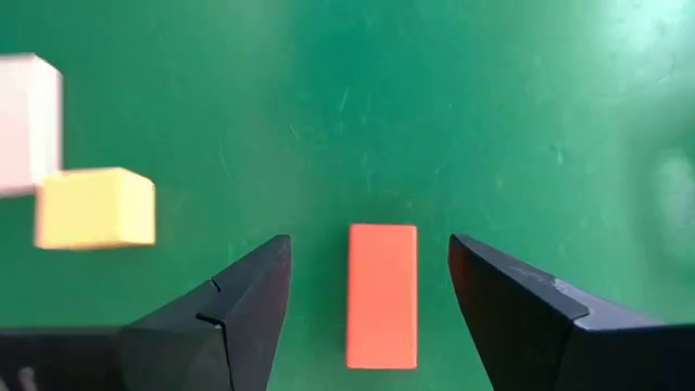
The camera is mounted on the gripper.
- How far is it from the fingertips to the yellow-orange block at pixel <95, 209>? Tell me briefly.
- Estimated at 11.2 cm.
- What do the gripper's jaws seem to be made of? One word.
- Plastic
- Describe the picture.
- Two dark gripper jaws are open on either side of a red block on a green surface, with a yellow block and a pale pinkish-white block at the left.
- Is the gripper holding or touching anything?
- No, its jaws are open and not touching anything.
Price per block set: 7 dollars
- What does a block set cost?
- 7 dollars
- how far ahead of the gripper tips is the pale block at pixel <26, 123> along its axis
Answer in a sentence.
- It's 5.9 cm.
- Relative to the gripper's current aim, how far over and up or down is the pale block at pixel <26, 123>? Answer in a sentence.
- That's 15.2 cm left and 3.0 cm up.
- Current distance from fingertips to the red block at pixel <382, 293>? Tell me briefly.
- About 4.8 cm from the red block at pixel <382, 293>.
